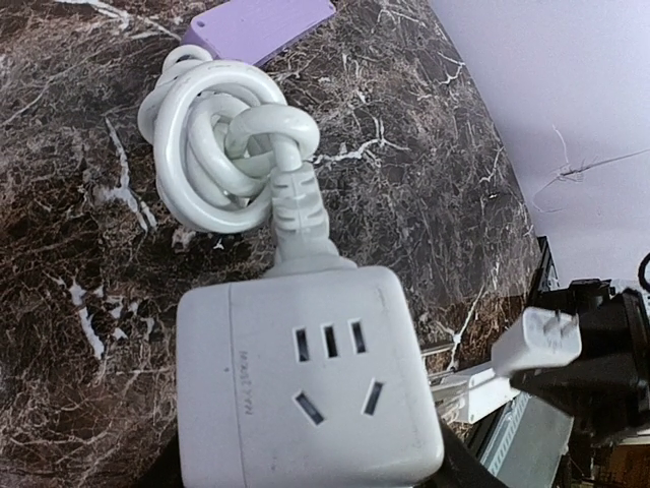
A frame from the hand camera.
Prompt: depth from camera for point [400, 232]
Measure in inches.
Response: It's 12.2 inches away.

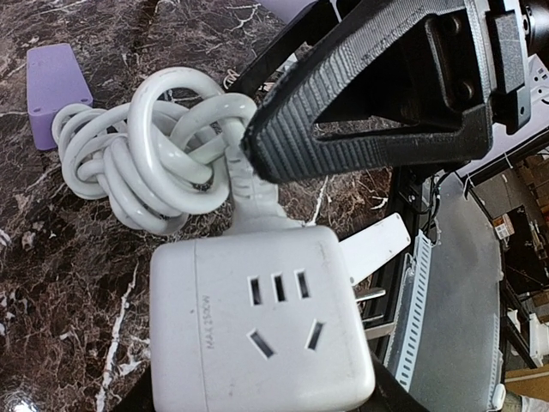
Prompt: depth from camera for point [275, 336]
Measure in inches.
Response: It's 2.7 inches away.

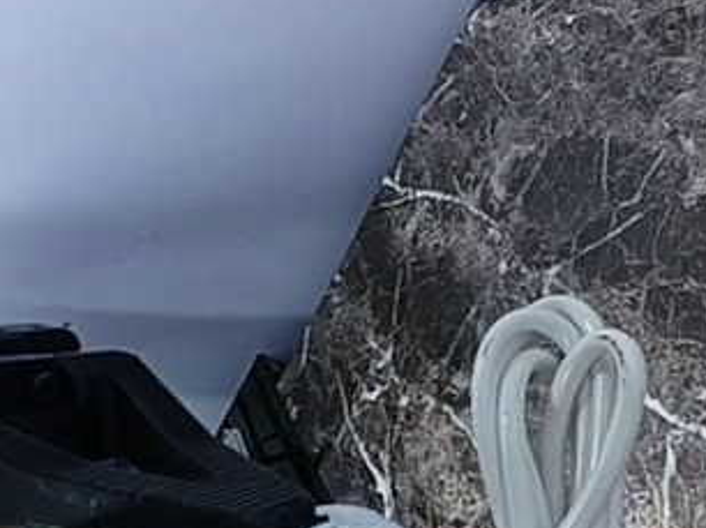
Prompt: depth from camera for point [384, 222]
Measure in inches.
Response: It's 22.9 inches away.

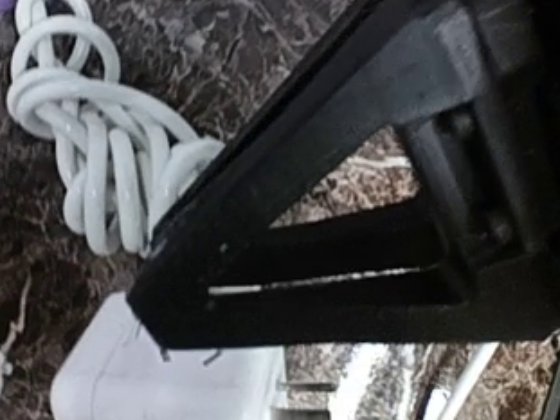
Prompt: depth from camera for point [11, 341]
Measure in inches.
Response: It's 8.7 inches away.

